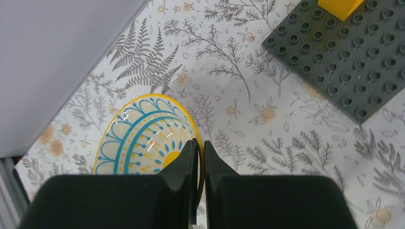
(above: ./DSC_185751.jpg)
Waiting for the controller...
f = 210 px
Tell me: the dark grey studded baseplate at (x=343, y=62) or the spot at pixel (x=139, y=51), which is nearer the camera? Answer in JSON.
{"result": "dark grey studded baseplate at (x=343, y=62)"}

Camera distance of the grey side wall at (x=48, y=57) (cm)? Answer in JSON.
{"result_cm": 31.1}

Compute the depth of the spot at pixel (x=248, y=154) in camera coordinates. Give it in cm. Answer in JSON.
{"result_cm": 23.3}

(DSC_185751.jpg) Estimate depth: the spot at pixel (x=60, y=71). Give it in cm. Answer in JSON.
{"result_cm": 34.1}

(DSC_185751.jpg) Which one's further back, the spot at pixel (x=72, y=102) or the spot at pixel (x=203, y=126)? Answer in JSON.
{"result": "spot at pixel (x=72, y=102)"}

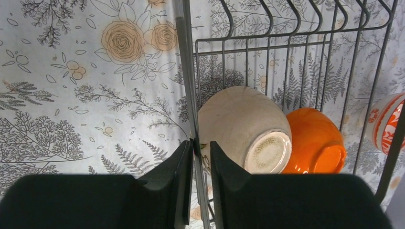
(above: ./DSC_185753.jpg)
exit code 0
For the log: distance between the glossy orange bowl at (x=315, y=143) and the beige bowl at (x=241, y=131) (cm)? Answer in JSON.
{"result_cm": 12.1}

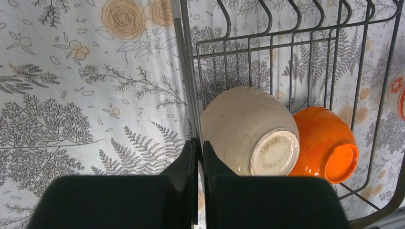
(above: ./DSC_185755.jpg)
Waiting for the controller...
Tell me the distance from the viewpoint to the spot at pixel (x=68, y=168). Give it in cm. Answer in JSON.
{"result_cm": 21.6}

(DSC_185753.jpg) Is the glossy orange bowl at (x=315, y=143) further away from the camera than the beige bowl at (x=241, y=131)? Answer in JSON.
{"result": true}

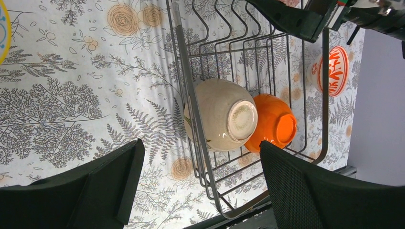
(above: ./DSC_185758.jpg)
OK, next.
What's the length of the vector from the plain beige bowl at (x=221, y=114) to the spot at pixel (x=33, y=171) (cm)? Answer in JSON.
{"result_cm": 23.6}

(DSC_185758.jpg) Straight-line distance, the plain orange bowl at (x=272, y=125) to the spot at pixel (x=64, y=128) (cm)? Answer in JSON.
{"result_cm": 30.0}

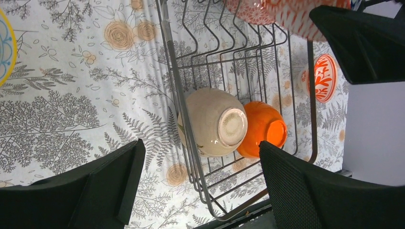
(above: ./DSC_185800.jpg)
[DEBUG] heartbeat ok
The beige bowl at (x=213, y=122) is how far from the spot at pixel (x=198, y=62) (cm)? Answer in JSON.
{"result_cm": 12.8}

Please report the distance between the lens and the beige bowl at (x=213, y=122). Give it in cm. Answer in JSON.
{"result_cm": 28.8}

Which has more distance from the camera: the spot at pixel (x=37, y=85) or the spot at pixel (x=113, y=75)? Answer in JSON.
{"result": "spot at pixel (x=113, y=75)"}

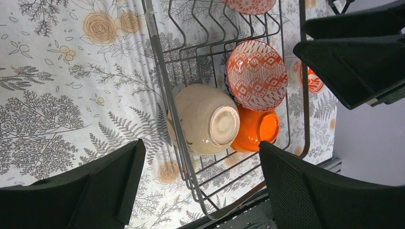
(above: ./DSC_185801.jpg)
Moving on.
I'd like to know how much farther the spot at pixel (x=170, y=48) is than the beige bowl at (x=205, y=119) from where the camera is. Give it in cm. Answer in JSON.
{"result_cm": 5.0}

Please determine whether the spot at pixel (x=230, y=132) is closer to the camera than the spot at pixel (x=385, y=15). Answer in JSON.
{"result": false}

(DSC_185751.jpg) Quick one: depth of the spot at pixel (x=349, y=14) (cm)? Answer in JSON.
{"result_cm": 19.4}

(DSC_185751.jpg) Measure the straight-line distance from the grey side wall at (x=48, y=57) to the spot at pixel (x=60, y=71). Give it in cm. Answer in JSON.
{"result_cm": 3.3}

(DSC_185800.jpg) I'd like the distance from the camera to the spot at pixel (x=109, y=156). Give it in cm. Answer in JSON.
{"result_cm": 10.8}

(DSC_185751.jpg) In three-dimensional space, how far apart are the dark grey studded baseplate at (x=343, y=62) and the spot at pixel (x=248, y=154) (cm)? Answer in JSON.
{"result_cm": 13.3}

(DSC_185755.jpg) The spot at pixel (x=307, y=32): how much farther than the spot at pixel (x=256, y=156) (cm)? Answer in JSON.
{"result_cm": 9.1}

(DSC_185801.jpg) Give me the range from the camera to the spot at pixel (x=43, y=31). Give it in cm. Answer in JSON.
{"result_cm": 23.1}

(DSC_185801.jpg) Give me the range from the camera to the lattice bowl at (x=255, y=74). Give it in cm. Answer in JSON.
{"result_cm": 31.6}

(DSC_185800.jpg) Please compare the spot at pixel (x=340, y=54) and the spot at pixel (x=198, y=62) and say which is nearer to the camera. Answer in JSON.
{"result": "spot at pixel (x=340, y=54)"}

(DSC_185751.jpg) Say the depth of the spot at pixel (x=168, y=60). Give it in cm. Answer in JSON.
{"result_cm": 27.8}

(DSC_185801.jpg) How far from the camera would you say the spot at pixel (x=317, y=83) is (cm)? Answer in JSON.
{"result_cm": 51.7}

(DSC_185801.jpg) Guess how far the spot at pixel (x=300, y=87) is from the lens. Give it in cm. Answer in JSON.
{"result_cm": 55.2}

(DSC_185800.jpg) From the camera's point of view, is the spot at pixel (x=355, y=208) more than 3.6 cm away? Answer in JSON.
{"result": true}

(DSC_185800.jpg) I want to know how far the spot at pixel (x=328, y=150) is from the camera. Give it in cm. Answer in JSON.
{"result_cm": 65.2}

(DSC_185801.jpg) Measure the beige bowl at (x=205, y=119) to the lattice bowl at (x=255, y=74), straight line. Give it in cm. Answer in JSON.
{"result_cm": 11.1}

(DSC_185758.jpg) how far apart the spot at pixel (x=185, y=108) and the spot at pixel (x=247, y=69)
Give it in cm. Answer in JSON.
{"result_cm": 16.4}

